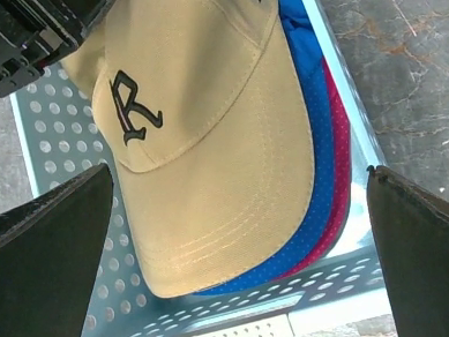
Since the tan brim seen at (216,210) won't move, the blue fabric seen at (306,51) must go to the left in the image to meet it.
camera-frame move from the blue fabric seen at (306,51) to the tan cap seen at (186,70): 2.6 inches left, 0.6 inches down and 1.0 inches back
